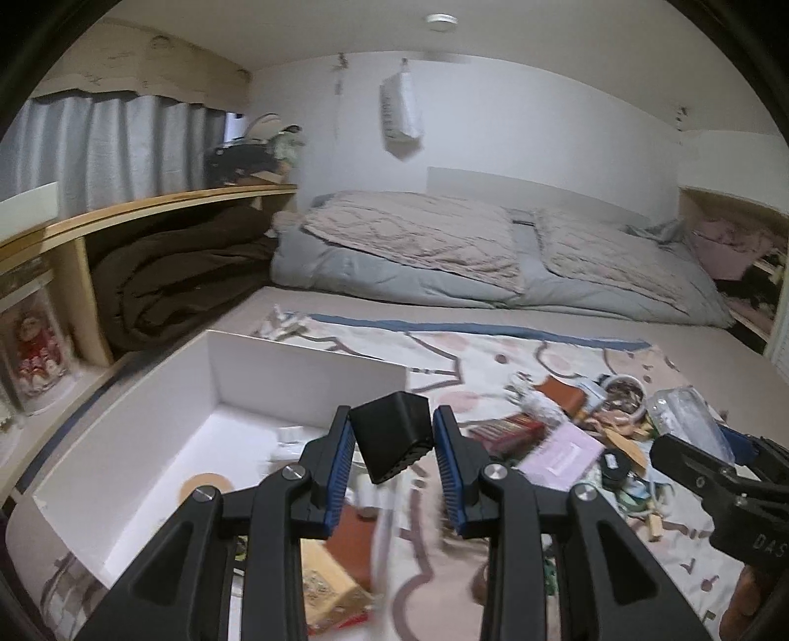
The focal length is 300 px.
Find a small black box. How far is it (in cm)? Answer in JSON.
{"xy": [392, 433], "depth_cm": 10.3}
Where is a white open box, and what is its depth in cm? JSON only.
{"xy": [306, 365], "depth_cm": 33.9}
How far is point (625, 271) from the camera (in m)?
0.810
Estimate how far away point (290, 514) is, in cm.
6.5
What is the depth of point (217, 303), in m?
0.596
